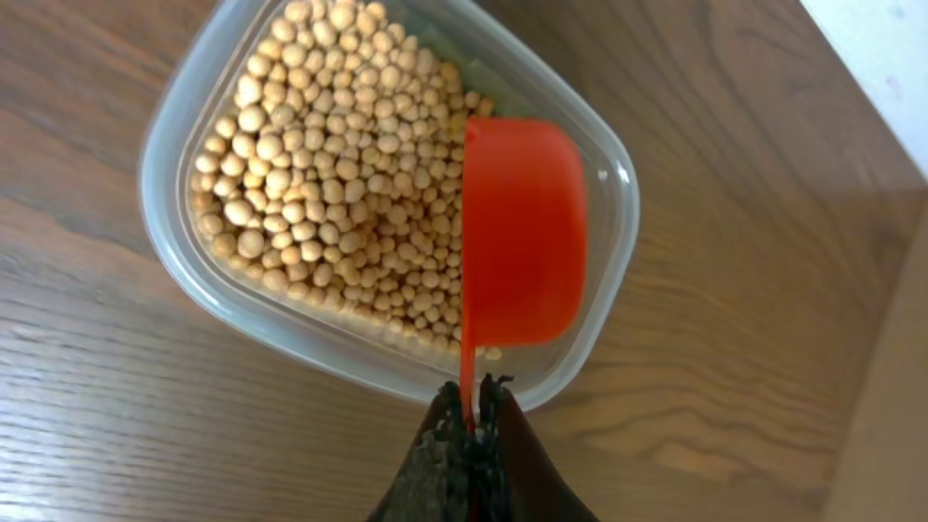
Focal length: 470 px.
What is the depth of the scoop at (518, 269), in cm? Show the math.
True size ≈ 2.8 cm
Opposite edges: (463, 269), (584, 271)
Size in the image = sqrt((584 - 463)^2 + (271 - 269)^2) = 121 px
Distance = focal length * true size / size in the image = 470 * 2.8 / 121 = 10.9 cm
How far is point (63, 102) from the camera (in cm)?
15.8
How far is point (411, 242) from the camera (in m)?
0.177
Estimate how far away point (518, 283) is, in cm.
10.3
